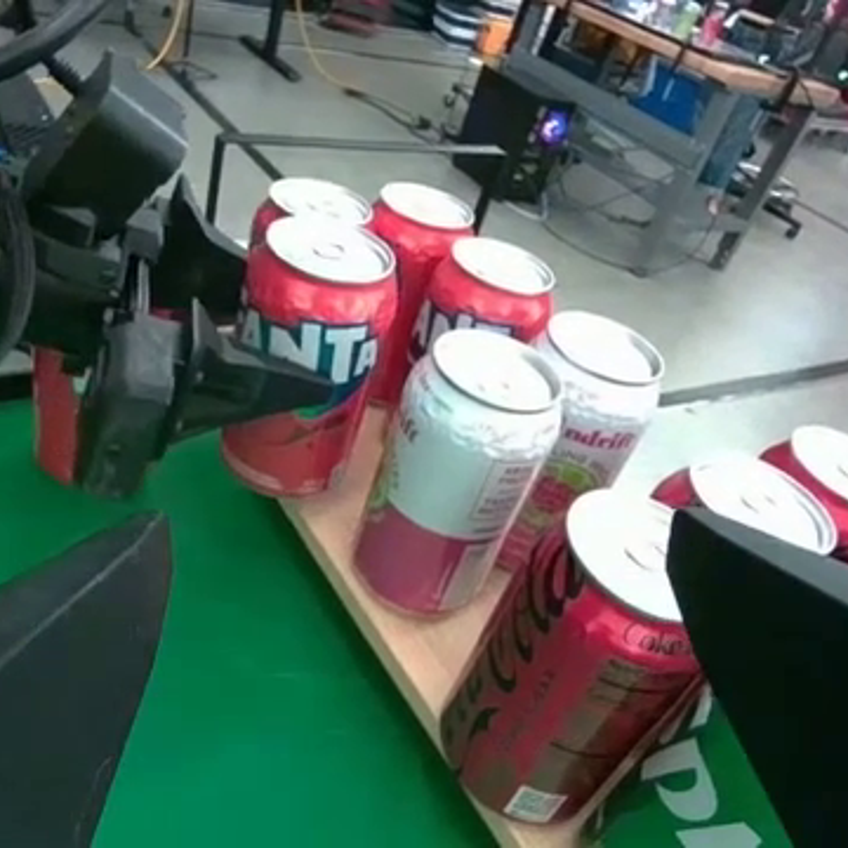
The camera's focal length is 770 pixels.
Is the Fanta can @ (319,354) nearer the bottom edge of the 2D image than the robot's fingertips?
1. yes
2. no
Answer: 2.
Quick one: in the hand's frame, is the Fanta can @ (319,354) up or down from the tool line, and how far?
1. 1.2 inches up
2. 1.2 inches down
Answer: 2.
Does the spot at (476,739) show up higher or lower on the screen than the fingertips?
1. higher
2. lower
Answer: 2.
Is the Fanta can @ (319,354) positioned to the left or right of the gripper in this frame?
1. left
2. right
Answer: 1.
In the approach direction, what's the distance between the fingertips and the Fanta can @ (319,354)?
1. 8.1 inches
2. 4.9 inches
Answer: 1.
